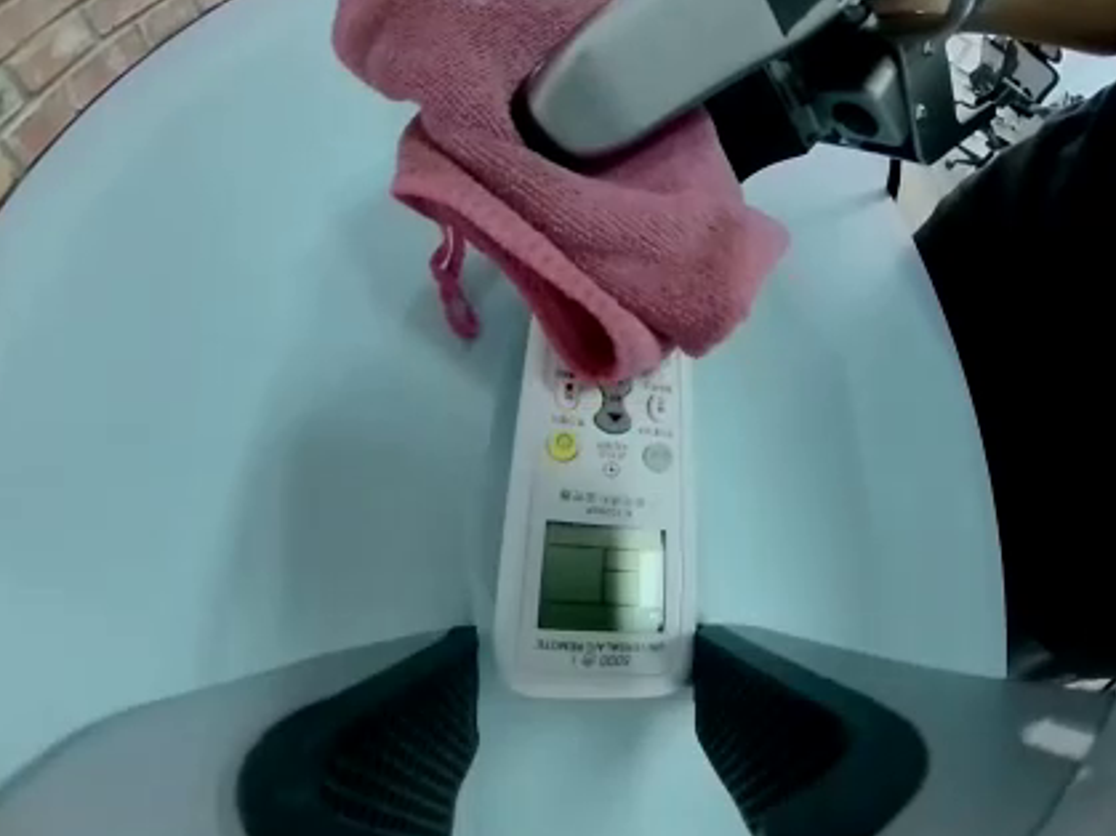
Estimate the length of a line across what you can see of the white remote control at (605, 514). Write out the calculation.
Physical size ≈ 4.8 cm
Endpoints: (506, 507), (689, 521)
Size in pixels = √((689 − 506)² + (521 − 507)²) = 184 px
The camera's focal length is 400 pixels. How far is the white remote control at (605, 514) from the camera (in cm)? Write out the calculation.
Distance = focal length × physical size / size in pixels = 400 × 4.8 / 184 = 10.4 cm
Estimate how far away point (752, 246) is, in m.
0.088
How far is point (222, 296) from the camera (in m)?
0.127
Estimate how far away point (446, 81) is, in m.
0.062
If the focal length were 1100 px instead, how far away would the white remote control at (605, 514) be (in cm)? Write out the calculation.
Distance = focal length × physical size / size in pixels = 1100 × 4.8 / 184 = 28.7 cm
